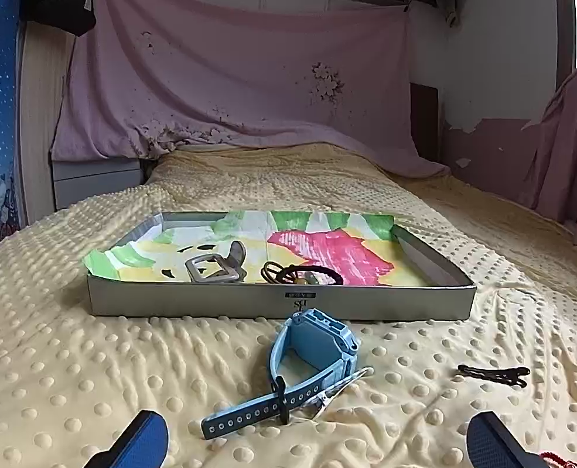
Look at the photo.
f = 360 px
viewer distance to the spot at (254, 87):
1.70 meters
viewer distance to the spot at (123, 427):
0.17 meters
greater camera distance (the spot at (424, 377), the spot at (374, 420)):
The spot at (424, 377)
